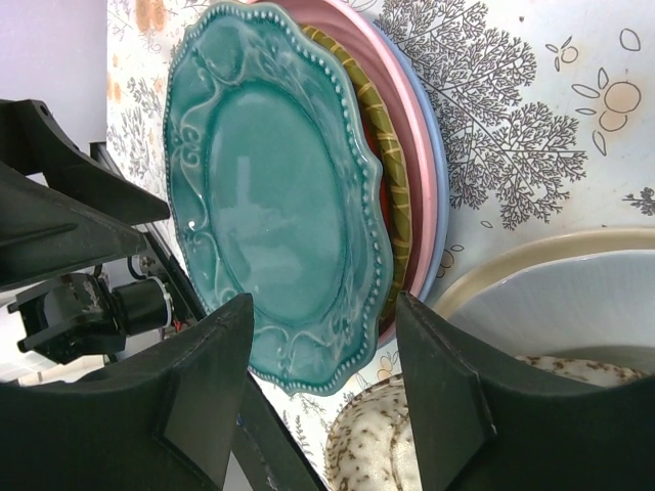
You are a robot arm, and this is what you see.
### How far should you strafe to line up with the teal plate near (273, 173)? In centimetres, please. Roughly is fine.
left by 3 cm

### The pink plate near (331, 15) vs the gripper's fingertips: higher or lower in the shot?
higher

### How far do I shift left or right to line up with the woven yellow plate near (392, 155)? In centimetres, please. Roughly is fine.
right by 3 cm

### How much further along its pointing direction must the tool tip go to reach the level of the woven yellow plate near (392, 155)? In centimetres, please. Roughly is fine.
5 cm

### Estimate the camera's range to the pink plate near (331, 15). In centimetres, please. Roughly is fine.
17 cm

